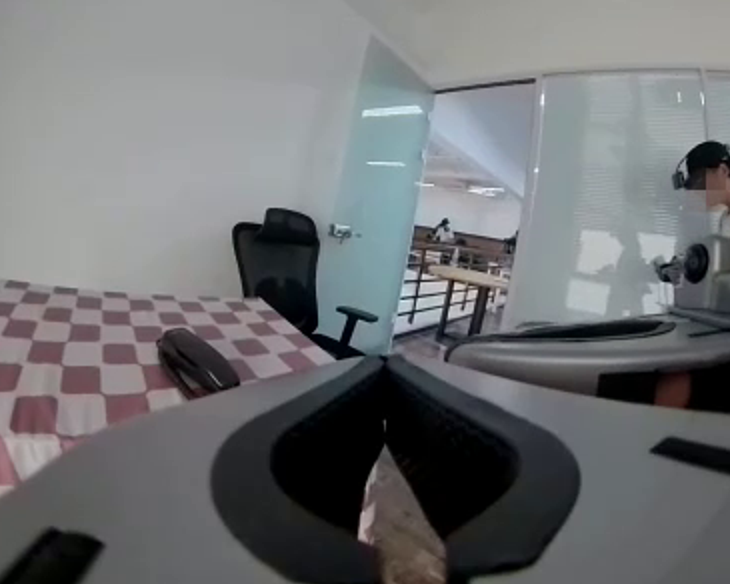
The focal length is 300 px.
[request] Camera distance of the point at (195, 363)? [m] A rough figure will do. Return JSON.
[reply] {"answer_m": 0.5}
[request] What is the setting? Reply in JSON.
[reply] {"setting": "indoor office room"}
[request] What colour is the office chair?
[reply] Black
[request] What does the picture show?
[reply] A gripper's view of an office room with a checkered tablecloth holding a dark glossy object, a black office chair, an open glass door and a person in a cap at the right.
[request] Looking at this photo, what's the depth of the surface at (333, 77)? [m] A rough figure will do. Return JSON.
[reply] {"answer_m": 1.5}
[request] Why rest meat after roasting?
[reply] Resting lets the juices settle back through the meat so it stays moist when cut.
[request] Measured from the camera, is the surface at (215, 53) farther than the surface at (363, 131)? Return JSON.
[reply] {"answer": false}
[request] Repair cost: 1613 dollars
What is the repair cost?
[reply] 1613 dollars
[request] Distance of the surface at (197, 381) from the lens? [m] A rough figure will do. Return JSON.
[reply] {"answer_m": 0.5}
